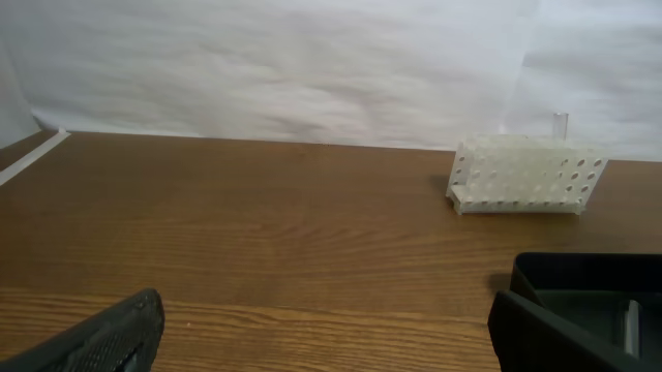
**Question:** Estimate how far from the lens the rack at column 522, row 176 is. A rough figure will do.
**Answer:** It's about 436 millimetres away.

**Question:** Guess how far pixel column 86, row 103 is from the lens. A rough figure will do.
**Answer:** It's roughly 635 millimetres from the lens.

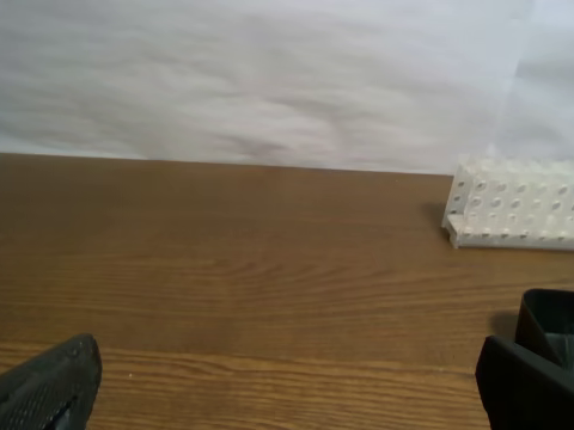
**Question:** Estimate how far from the lens the rack at column 539, row 204 is. A rough figure will do.
**Answer:** It's about 436 millimetres away.

**Question:** Guess how far the white backdrop at column 270, row 73 is from the lens. A rough figure will do.
**Answer:** It's roughly 575 millimetres from the lens.

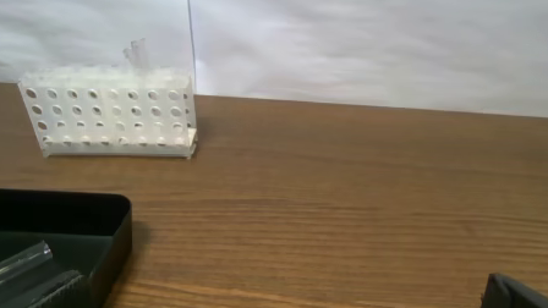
**Question:** Estimate how far from the lens pixel column 143, row 127 is. A rough figure will do.
**Answer:** It's about 471 millimetres away.

**Question:** Guess how far the white wall at column 410, row 25 is from the lens. A rough figure will do.
**Answer:** It's roughly 559 millimetres from the lens.

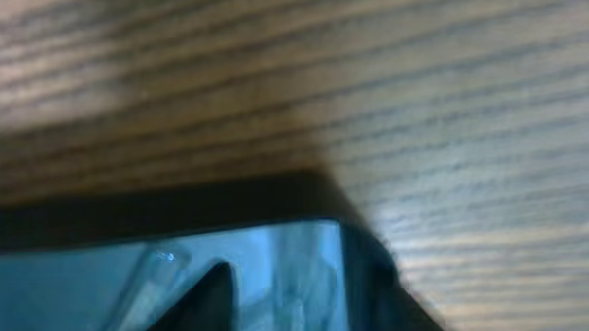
**Question:** Estimate how far from the lens pixel column 78, row 80 is. A rough figure will do.
**Answer:** It's about 112 millimetres away.

**Question:** Guess how far pixel column 35, row 85 is from the lens. A rough figure will do.
**Answer:** It's roughly 112 millimetres from the lens.

